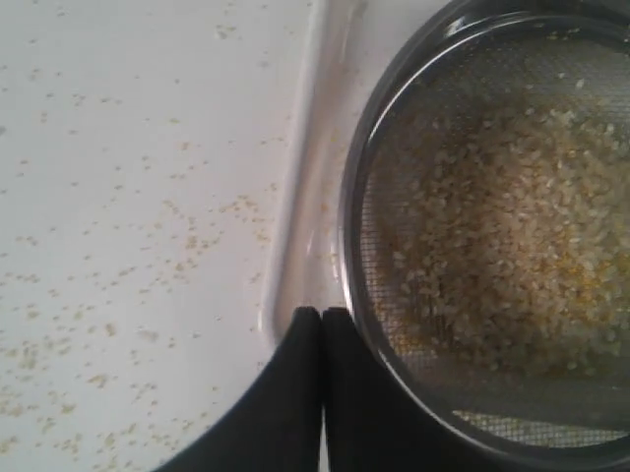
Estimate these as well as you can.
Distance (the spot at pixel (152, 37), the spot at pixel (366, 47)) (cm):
9.7
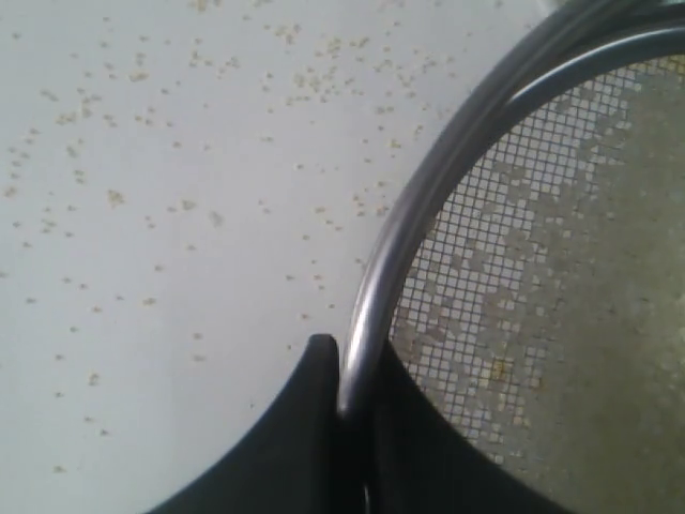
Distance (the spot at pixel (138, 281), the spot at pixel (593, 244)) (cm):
15.2
